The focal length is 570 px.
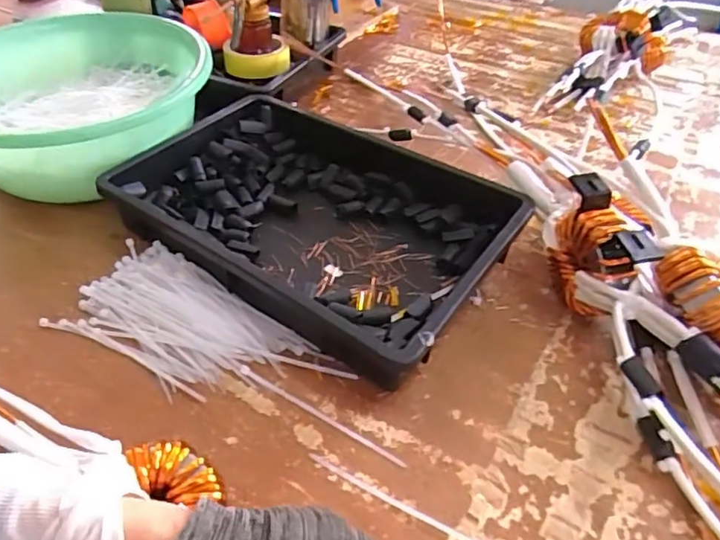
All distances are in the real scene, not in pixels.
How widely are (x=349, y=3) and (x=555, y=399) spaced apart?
0.820m

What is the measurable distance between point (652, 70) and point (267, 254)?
0.686 m

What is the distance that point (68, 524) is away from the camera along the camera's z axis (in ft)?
0.903

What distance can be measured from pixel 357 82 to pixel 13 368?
594mm

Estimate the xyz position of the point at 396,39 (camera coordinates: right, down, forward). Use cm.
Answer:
(6.4, -41.1, 98.7)

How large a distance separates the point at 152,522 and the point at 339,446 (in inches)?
6.63

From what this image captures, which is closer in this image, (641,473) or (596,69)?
(641,473)

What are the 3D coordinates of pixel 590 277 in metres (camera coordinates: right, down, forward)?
(0.187, 0.005, 0.481)

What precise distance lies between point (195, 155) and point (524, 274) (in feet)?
1.216

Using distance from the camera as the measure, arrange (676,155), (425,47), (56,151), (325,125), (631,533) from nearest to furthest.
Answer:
(631,533)
(56,151)
(325,125)
(676,155)
(425,47)

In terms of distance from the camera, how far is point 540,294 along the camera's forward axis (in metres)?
0.552

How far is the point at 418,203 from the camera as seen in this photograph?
603 millimetres

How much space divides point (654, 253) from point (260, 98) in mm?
458

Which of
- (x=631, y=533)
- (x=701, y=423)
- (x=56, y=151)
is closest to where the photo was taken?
(x=631, y=533)

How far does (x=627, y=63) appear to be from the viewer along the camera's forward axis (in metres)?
0.843

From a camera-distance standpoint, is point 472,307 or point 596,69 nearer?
point 472,307

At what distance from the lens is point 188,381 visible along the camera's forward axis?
0.454m

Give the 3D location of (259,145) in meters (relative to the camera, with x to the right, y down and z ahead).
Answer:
(-0.121, -0.150, 0.664)

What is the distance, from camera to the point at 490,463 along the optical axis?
42.6cm

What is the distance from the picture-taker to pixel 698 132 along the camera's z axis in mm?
779

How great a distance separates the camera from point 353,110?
2.655 feet

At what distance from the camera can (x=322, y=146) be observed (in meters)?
0.661

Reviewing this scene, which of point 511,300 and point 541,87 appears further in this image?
point 541,87
